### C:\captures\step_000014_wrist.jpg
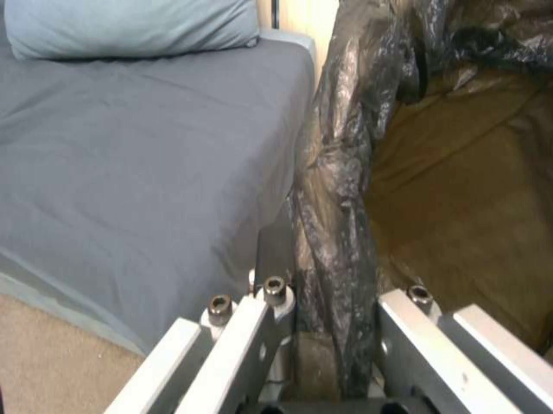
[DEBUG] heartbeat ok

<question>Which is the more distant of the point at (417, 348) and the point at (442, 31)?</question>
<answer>The point at (442, 31)</answer>
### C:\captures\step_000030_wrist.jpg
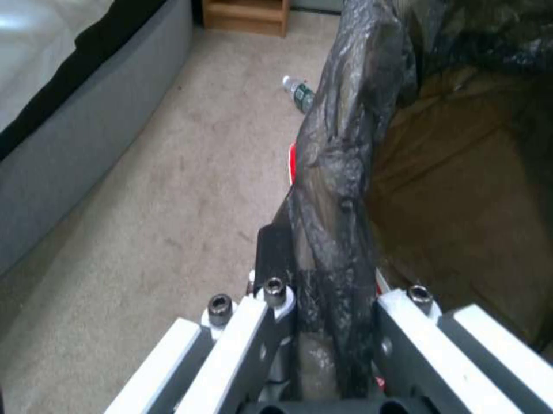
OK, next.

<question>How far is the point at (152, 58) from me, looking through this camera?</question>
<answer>About 0.934 metres</answer>
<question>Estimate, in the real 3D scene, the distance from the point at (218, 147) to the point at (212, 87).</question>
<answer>About 0.287 metres</answer>
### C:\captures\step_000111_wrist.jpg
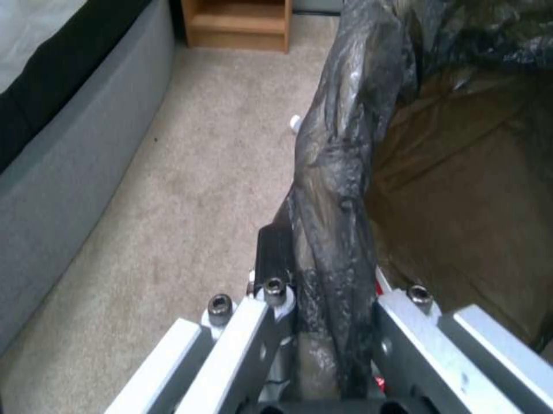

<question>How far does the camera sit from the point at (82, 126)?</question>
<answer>About 0.587 metres</answer>
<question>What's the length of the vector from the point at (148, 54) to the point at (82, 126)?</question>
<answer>About 0.304 metres</answer>
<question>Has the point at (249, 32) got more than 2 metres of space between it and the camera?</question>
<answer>No</answer>
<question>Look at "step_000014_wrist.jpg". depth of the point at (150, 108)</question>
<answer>About 0.574 metres</answer>
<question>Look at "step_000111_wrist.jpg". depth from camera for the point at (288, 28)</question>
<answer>About 1.036 metres</answer>
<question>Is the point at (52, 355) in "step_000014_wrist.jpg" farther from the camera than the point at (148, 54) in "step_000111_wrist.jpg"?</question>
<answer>No</answer>
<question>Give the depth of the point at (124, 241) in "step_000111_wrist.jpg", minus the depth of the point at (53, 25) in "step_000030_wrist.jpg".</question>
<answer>0.137 metres</answer>
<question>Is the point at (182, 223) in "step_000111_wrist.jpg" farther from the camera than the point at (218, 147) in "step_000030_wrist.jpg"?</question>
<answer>No</answer>
